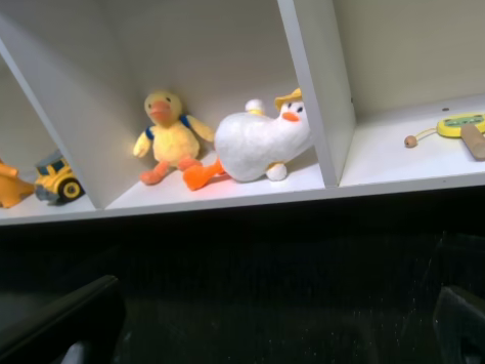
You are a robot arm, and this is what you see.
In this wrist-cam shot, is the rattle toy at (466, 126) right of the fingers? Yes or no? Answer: Yes
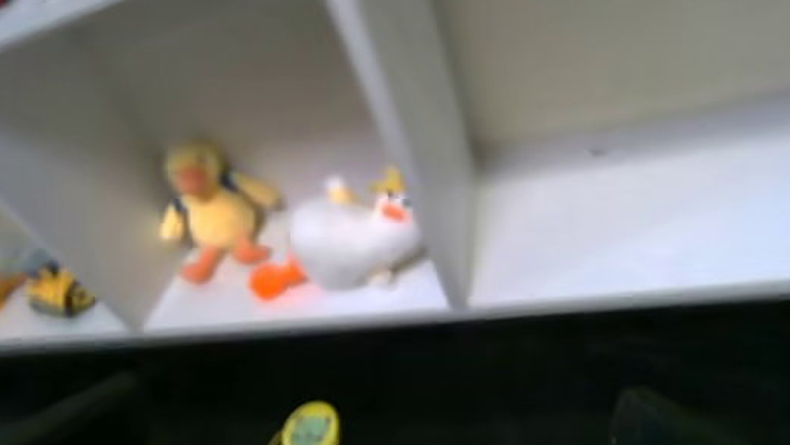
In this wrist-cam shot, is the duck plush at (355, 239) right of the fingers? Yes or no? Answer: No
